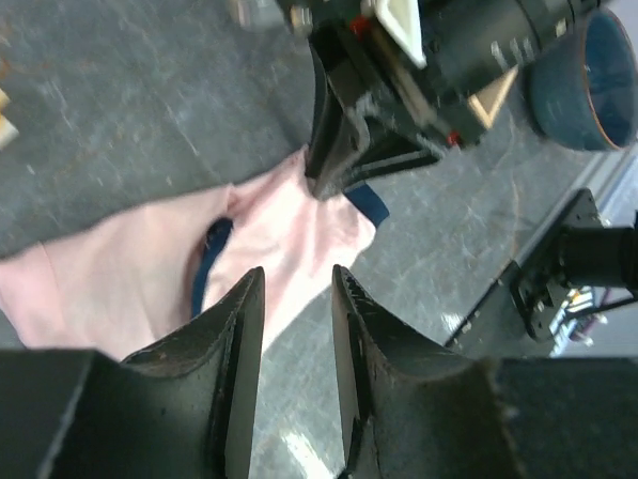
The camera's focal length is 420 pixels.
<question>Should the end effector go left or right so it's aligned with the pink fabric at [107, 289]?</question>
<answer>left</answer>
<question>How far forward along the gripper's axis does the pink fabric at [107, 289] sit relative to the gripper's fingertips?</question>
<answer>0.9 in</answer>
